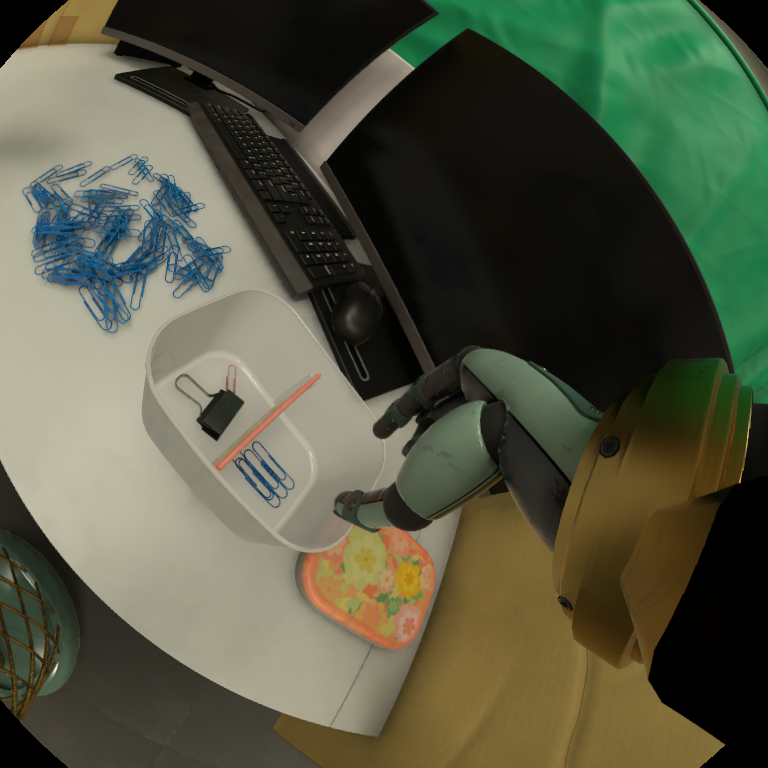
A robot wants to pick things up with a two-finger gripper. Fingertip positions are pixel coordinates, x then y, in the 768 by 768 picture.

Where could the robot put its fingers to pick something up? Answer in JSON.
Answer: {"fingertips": [[233, 414], [251, 470]]}

